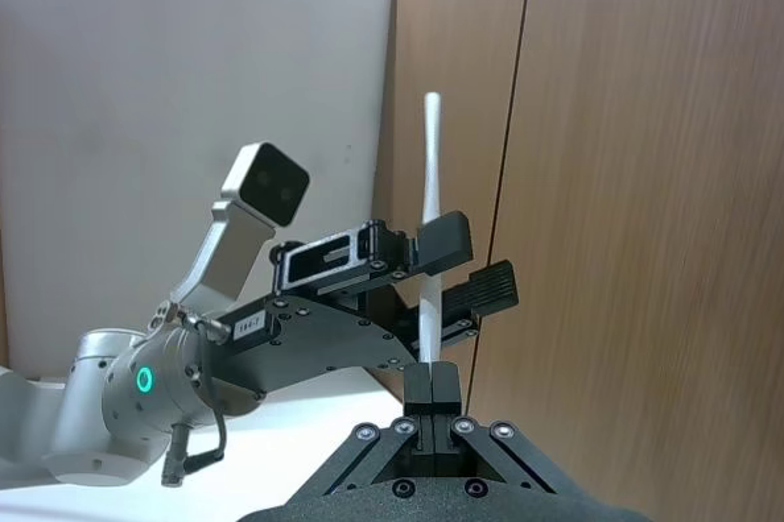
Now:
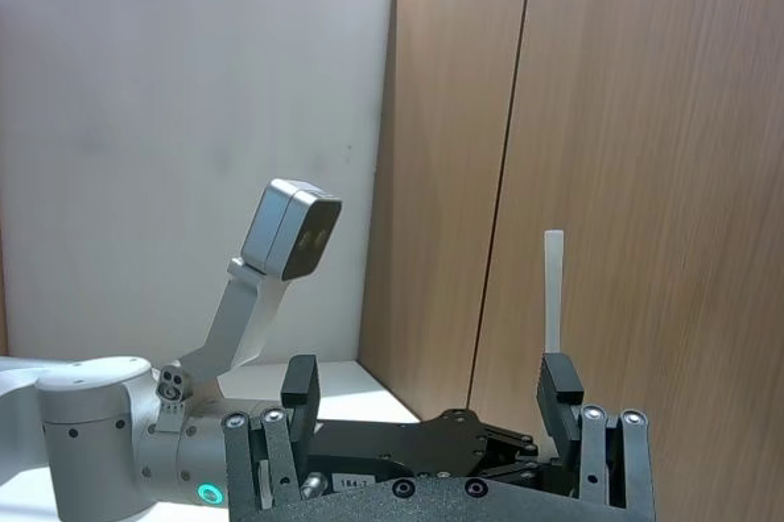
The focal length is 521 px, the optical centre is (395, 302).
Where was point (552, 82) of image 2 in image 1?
[552, 81]
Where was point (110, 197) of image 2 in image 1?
[110, 196]
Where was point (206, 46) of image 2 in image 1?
[206, 46]
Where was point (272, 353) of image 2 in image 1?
hidden
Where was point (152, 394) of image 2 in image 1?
moved
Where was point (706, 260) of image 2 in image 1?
[706, 259]
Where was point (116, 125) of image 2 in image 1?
[116, 125]
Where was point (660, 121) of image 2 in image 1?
[660, 120]
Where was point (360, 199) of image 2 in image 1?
[361, 200]
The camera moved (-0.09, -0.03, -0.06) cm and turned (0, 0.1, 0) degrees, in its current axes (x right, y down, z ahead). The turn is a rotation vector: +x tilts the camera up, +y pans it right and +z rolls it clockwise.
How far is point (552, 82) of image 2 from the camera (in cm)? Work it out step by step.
Same point in image 1: (552, 81)
Lens distortion: small
Corrected for the turn = (552, 81) rotated by (0, -0.1, 0) degrees = (551, 81)
Parallax in x = 551 − 552 = -1 px, too small to triangulate
Estimated depth ≈ 51.1 cm
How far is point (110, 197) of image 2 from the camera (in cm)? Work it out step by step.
Same point in image 1: (110, 196)
Lens distortion: small
Corrected for the turn = (110, 196) rotated by (0, -0.1, 0) degrees = (109, 196)
Parallax in x = 109 − 110 = -1 px, too small to triangulate
Estimated depth ≈ 74.2 cm
